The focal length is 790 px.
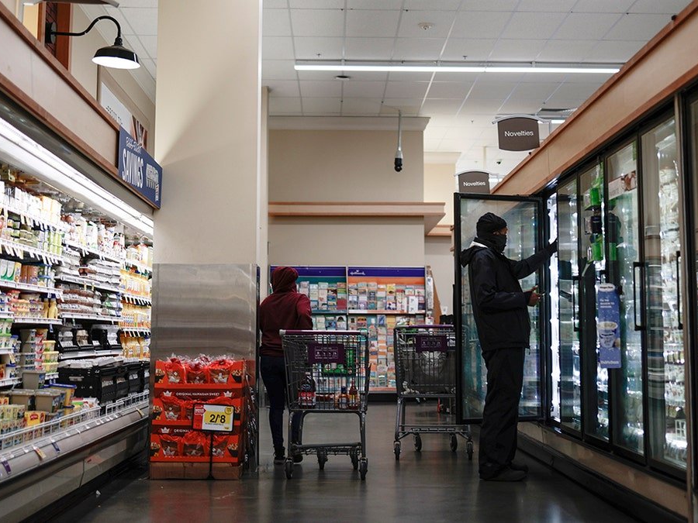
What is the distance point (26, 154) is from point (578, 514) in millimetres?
3797

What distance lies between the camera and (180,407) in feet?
19.3

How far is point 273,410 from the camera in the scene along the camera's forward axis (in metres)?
6.53

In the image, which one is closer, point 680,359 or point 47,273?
point 680,359

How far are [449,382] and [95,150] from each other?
376 cm

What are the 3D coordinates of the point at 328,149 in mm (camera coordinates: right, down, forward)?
(-364, -1992, 14190)

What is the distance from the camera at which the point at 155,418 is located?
5.89 meters

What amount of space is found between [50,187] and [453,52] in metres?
6.71

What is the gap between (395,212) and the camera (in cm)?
1347

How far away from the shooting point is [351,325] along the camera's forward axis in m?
13.2

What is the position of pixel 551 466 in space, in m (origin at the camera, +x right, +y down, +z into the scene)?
(1.60, 1.62, 6.21)

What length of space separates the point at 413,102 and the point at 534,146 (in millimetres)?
6040

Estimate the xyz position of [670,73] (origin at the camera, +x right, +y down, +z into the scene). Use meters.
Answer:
(1.67, -0.98, 4.06)

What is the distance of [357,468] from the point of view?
6.19 metres

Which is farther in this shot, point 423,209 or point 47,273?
point 423,209

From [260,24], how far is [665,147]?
11.5ft

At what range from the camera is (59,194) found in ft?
19.2

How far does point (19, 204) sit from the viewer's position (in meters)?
5.27

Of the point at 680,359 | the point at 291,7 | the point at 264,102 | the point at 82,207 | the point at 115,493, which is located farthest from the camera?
the point at 264,102

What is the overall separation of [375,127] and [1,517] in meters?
11.3

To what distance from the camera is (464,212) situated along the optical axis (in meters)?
6.60

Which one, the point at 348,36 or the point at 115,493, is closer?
the point at 115,493

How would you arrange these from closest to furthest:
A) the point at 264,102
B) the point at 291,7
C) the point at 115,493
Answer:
the point at 115,493
the point at 291,7
the point at 264,102
